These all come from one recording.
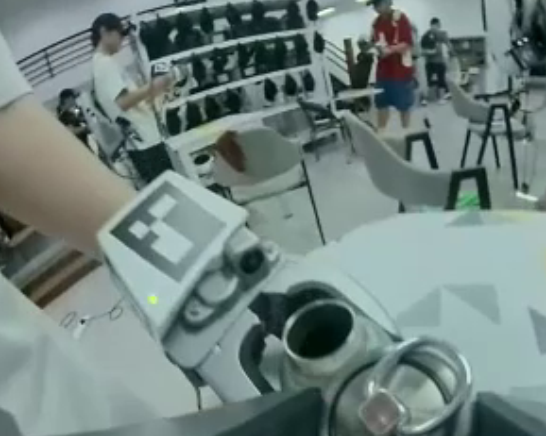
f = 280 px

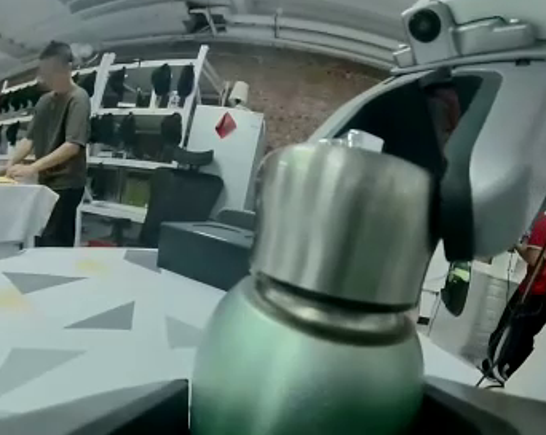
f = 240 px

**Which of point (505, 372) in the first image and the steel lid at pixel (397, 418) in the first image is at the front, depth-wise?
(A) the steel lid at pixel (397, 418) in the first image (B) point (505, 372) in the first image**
A

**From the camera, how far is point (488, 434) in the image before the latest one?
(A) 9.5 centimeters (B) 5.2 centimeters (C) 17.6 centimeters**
B

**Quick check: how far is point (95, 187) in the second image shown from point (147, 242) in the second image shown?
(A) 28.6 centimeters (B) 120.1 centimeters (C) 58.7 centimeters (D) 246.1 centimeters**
B

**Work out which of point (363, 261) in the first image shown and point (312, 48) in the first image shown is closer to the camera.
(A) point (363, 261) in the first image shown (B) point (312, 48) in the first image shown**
A

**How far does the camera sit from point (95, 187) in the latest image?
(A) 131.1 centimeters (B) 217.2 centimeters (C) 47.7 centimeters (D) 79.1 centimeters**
B

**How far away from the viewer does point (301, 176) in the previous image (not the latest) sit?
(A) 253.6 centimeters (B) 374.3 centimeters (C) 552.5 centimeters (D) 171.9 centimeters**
D

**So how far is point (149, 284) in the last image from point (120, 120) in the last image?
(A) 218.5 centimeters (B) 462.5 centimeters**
A

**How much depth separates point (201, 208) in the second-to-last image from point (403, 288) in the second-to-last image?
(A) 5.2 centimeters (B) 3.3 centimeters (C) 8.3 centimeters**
C

